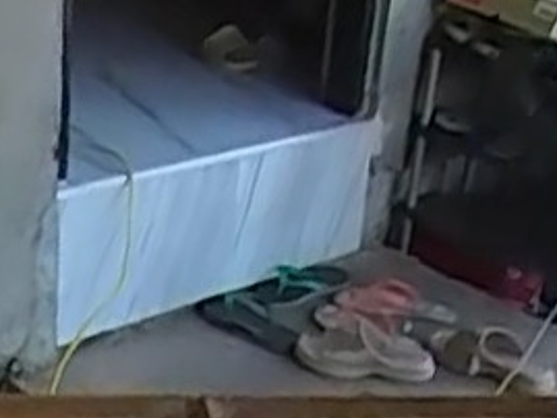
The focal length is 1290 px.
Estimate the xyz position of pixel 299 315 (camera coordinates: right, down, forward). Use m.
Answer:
(0.042, 0.219, 2.637)

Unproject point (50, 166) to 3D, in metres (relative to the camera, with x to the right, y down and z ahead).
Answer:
(-0.397, -0.074, 2.234)

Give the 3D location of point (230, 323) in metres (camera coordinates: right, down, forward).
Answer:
(-0.098, 0.237, 2.635)

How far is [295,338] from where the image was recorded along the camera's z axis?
8.352ft

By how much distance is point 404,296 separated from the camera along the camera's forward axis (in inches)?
109.21

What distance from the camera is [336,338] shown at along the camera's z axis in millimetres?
2505

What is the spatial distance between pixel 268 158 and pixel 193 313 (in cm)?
37.3

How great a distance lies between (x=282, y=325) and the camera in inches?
102.49

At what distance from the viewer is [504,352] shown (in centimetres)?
255.4

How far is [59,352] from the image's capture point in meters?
2.42

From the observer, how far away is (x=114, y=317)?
7.946ft

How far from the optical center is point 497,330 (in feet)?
8.38

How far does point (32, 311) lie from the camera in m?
2.36
